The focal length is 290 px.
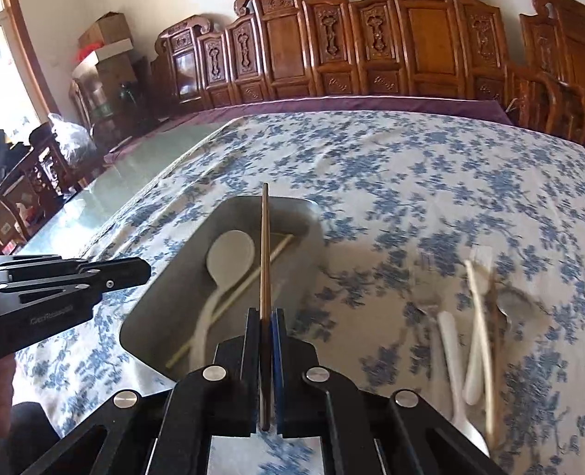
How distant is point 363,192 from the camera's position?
37.5 centimetres

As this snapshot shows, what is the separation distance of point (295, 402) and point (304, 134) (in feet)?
1.894

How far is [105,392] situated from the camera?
209 millimetres

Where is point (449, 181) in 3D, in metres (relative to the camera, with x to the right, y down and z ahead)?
(0.226, -0.081, 0.360)

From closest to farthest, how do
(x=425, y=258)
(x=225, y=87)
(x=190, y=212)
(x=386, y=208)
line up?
(x=425, y=258) < (x=386, y=208) < (x=190, y=212) < (x=225, y=87)

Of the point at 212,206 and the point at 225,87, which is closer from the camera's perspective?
the point at 212,206

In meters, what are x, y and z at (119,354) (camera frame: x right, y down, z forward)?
(-0.183, 0.125, 0.245)

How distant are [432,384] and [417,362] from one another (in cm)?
2.3

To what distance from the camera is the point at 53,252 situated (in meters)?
0.460

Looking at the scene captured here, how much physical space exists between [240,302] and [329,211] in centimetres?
16.2

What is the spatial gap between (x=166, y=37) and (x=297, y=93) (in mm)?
1042

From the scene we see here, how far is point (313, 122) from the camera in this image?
2.041ft

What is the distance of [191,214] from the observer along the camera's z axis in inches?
16.64

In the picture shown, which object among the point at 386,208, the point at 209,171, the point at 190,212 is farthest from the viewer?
the point at 209,171

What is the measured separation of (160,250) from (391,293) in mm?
304

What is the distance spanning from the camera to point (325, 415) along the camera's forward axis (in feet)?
0.215

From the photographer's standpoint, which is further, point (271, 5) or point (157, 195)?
point (271, 5)

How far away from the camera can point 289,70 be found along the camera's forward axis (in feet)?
4.130

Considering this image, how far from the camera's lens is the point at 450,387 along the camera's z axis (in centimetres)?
17.0

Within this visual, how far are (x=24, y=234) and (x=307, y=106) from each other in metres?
1.371

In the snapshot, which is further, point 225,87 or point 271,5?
point 225,87

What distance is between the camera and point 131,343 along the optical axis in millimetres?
206

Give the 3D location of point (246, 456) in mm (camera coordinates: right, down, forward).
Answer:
(-29, 159, 160)
